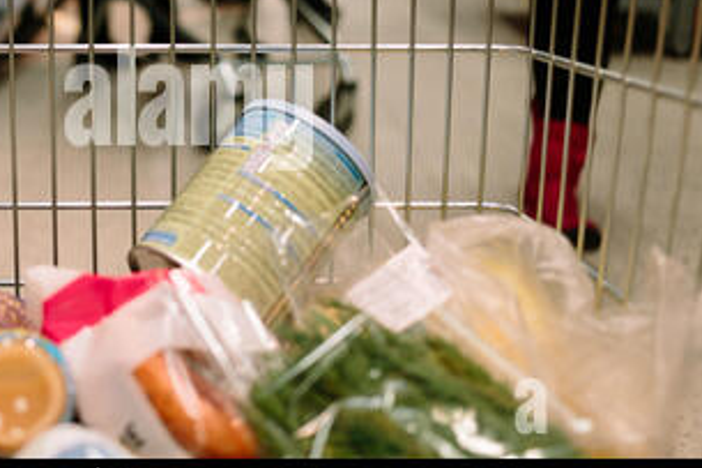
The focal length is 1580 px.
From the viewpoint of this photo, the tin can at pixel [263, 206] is 102.6 centimeters away.
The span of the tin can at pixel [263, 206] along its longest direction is 16.4 centimeters.
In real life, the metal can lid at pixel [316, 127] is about 9.4 centimeters long.
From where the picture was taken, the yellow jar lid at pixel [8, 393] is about 87.9 centimeters away.
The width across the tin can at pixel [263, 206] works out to 10.2 centimeters.
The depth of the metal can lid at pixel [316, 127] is 106.8 centimeters.
